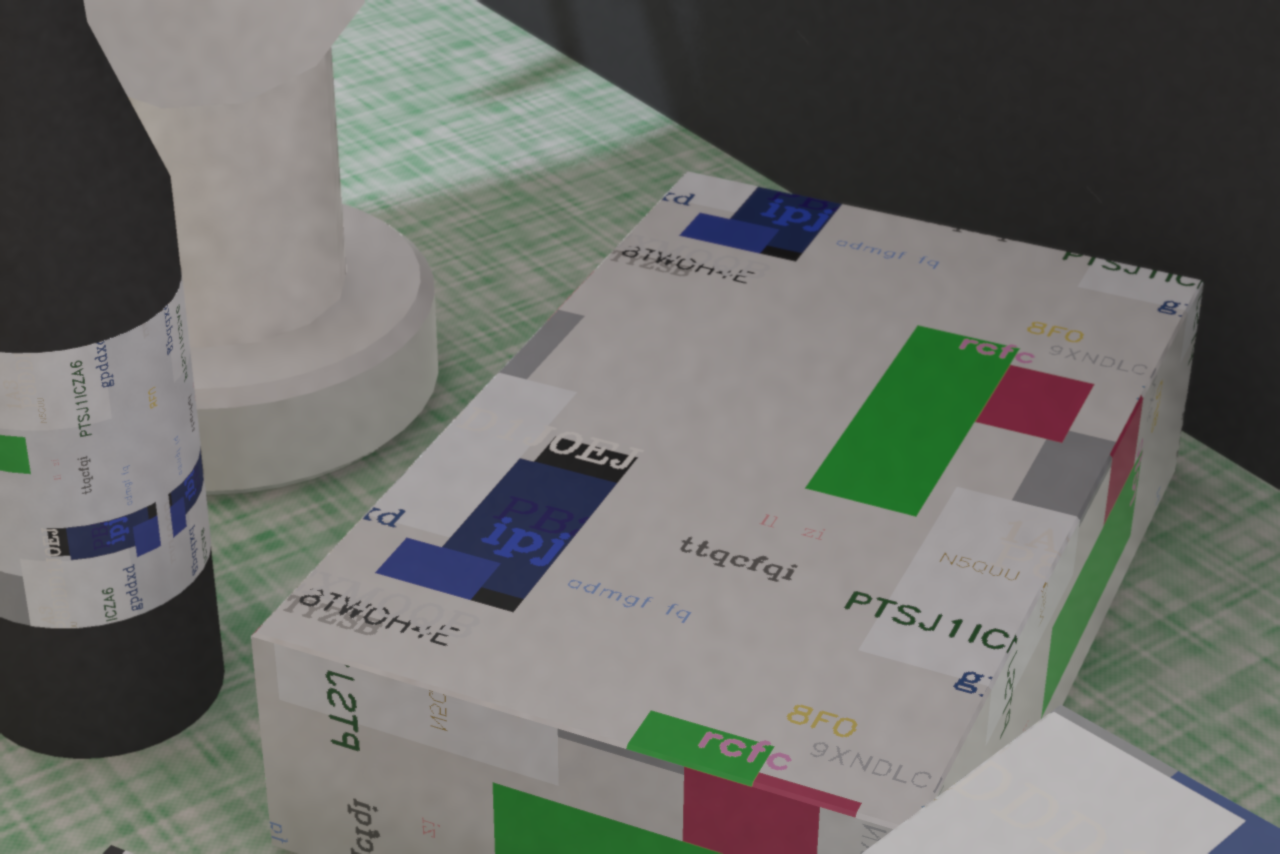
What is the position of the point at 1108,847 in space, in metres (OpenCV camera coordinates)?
(0.053, 0.048, 0.284)

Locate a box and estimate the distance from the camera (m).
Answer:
[735, 545], 0.571 m

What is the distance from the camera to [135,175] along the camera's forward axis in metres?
0.54

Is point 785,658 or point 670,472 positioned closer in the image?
point 785,658

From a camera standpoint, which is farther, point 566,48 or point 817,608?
point 566,48

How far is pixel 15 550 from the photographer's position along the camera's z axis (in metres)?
0.57

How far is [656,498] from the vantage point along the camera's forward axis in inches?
23.10

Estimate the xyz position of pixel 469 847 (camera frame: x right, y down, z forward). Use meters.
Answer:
(-0.037, 0.092, 0.549)

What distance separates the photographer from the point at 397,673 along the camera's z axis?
0.53 m

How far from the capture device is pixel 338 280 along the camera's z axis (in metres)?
0.71

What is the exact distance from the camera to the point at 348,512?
0.69m

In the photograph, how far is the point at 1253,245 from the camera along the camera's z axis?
2.227 feet

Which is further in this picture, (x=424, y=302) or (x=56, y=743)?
(x=424, y=302)

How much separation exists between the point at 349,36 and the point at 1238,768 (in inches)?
19.30

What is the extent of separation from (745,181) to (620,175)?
43 mm

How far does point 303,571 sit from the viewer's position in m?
0.67

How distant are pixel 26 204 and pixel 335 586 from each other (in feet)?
0.35

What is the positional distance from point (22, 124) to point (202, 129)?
14.0cm
